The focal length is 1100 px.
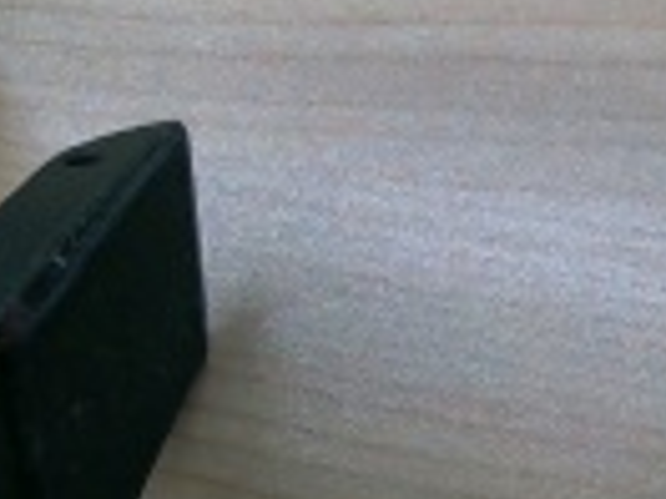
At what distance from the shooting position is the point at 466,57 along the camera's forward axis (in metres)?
0.116

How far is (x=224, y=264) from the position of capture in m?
0.111

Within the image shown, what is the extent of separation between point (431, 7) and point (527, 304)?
0.119 ft

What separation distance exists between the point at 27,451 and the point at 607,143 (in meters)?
0.066

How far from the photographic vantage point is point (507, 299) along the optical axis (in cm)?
10.5

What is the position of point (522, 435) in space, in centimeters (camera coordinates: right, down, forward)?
(1.7, 1.7, 10.0)

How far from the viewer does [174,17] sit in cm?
12.3

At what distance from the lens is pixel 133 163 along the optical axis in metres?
0.085

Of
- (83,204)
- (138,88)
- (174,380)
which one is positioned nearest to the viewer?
(83,204)

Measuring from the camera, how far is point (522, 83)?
0.374 feet

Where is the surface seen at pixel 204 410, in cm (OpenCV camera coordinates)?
(-1.1, 1.5, 10.5)

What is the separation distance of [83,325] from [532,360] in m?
0.045

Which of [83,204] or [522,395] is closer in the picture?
[83,204]

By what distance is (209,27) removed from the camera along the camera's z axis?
4.81 inches

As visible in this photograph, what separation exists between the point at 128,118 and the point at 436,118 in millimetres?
32

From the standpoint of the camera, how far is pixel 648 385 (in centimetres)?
10.0

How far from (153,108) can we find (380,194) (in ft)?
0.087

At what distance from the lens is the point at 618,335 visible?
0.335 feet

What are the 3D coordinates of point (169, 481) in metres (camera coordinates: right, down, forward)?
(-0.014, 0.020, 0.103)

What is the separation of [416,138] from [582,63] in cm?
2.0

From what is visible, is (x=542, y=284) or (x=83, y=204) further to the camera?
(x=542, y=284)

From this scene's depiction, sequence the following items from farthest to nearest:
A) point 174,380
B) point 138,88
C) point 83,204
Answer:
1. point 138,88
2. point 174,380
3. point 83,204
